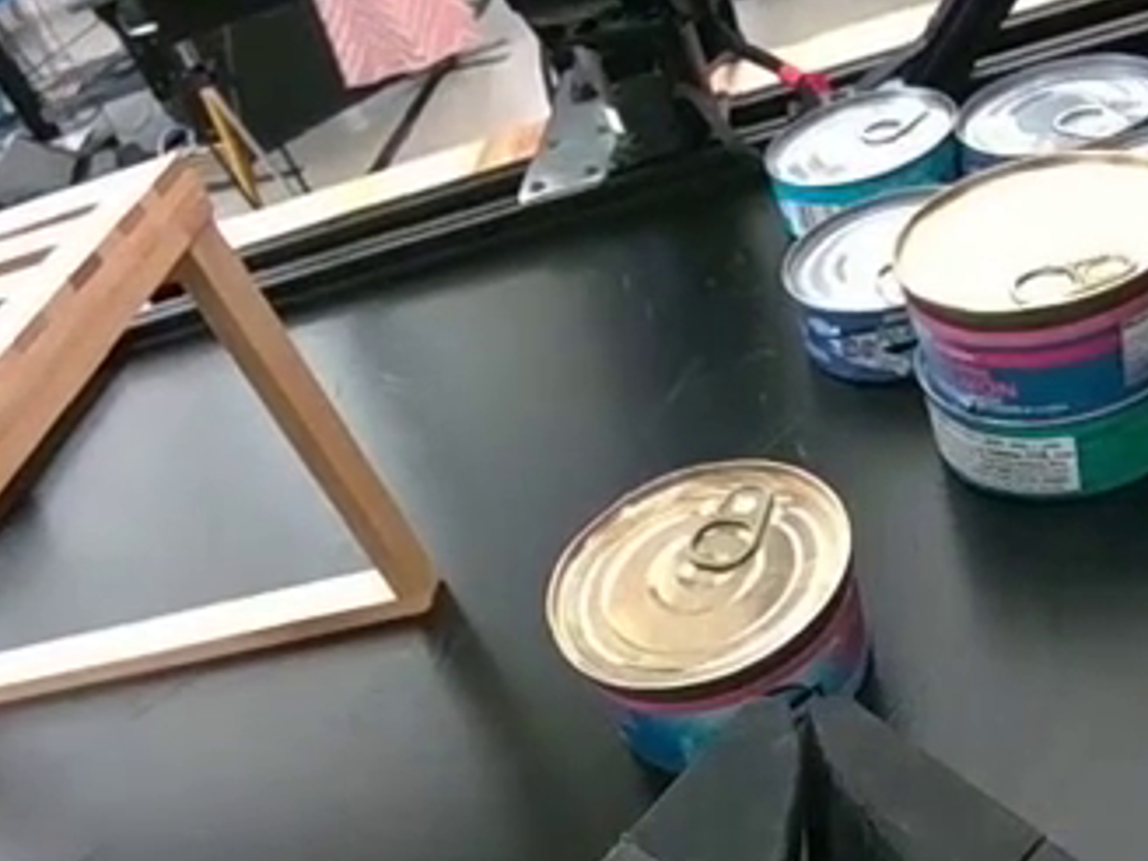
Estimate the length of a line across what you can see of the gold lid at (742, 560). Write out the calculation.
Real size ≈ 8.5 cm
Endpoints: (550, 625), (849, 525)
Size in pixels = √((849 - 550)² + (625 - 525)²) = 315 px
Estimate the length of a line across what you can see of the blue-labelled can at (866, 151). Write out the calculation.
Real size ≈ 8.4 cm
Endpoints: (771, 186), (955, 119)
Size in pixels = √((955 - 771)² + (186 - 119)²) = 196 px
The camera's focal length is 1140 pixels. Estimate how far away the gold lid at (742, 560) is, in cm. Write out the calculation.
Distance = focal length × real size / size in pixels = 1140 × 8.5 / 315 = 30.8 cm
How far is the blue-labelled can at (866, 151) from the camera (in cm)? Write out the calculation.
Distance = focal length × real size / size in pixels = 1140 × 8.4 / 196 = 48.9 cm
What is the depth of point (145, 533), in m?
0.51
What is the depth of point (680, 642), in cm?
29.2
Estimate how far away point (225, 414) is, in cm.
57.2
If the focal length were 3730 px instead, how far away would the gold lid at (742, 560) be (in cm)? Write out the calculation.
Distance = focal length × real size / size in pixels = 3730 × 8.5 / 315 = 100.7 cm
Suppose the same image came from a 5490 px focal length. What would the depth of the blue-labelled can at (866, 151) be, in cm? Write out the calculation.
Distance = focal length × real size / size in pixels = 5490 × 8.4 / 196 = 235.3 cm
